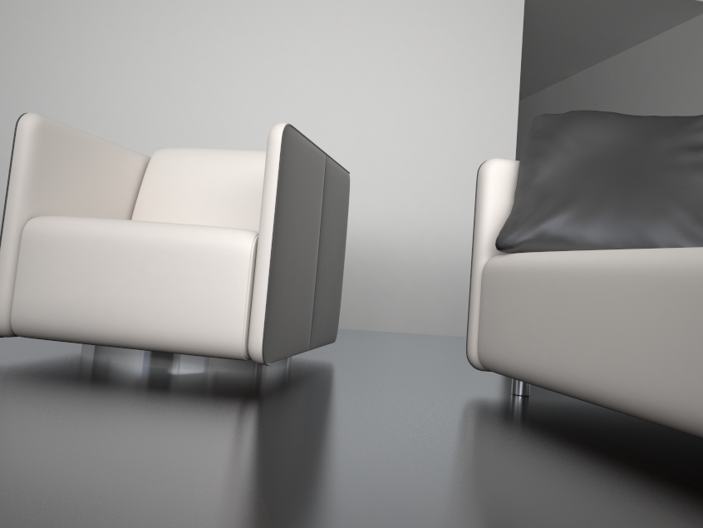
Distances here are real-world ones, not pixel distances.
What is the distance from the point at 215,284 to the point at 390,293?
238 centimetres

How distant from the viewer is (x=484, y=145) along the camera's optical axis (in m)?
4.28

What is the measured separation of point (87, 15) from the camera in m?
3.76

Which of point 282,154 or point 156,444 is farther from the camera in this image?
point 282,154

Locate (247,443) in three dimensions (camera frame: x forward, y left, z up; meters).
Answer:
(1.21, 0.17, -0.29)

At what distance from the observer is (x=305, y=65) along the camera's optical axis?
4.02 meters

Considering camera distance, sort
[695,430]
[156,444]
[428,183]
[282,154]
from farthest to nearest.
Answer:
[428,183] > [282,154] > [695,430] > [156,444]

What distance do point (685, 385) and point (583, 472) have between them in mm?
242

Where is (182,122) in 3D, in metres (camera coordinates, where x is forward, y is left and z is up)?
(3.87, 0.91, 0.76)

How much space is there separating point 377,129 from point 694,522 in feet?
11.0

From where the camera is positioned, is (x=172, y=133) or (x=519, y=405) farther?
(x=172, y=133)

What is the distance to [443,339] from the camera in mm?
3881

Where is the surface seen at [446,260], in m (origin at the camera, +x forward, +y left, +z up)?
(4.22, -0.55, 0.02)

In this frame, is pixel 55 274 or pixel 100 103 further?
pixel 100 103

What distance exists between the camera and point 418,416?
1.58 metres

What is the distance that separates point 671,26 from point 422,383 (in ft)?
13.8

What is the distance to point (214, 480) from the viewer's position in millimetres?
993

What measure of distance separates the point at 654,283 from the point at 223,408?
861 millimetres

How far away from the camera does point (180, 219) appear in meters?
2.45

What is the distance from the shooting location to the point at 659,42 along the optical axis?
5279 mm

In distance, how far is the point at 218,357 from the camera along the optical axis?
1.86 metres

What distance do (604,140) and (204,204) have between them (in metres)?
1.29

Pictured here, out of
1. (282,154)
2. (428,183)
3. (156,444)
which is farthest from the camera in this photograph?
(428,183)
